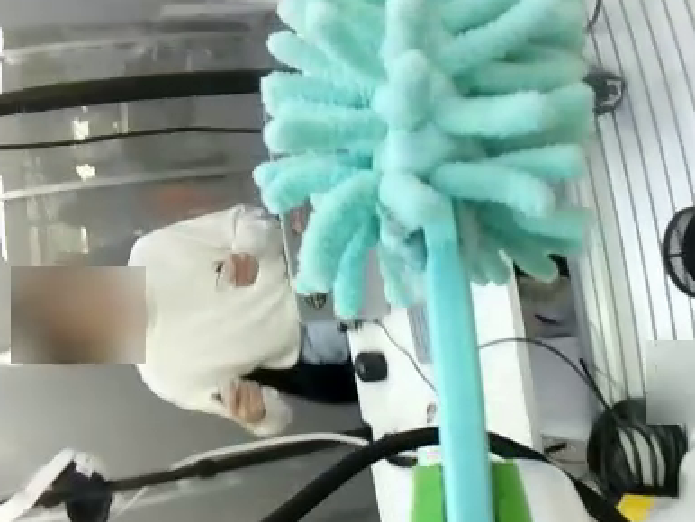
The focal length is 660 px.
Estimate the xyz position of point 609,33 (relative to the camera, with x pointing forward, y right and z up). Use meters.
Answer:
(0.666, 0.288, 0.261)

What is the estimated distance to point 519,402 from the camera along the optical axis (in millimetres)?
741

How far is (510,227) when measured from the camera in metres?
0.14

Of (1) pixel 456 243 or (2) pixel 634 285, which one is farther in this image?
(2) pixel 634 285

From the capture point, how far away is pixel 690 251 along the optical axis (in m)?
0.49

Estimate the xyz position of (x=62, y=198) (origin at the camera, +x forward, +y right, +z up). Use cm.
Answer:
(256.0, -118.9, 27.6)

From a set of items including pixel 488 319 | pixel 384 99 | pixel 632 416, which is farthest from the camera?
pixel 488 319

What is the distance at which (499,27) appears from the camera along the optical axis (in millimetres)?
133

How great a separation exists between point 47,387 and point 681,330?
96.61 inches

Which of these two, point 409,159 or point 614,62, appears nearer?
point 409,159

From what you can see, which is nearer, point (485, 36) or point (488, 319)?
point (485, 36)

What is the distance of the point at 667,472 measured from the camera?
57.3cm

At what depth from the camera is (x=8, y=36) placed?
2.63 meters

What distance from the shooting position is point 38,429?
241.5 cm

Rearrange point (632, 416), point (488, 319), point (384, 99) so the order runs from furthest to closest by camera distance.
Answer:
point (488, 319) > point (632, 416) > point (384, 99)

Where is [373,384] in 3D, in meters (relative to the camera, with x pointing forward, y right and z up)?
(1.237, 0.049, -0.235)

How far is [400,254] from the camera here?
0.463 ft

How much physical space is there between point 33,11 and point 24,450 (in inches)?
77.14

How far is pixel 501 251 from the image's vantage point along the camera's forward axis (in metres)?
0.14

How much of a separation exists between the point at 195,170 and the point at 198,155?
0.06 meters

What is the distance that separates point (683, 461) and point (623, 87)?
398 mm

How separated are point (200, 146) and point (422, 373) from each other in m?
1.95

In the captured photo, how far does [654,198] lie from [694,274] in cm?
16.2
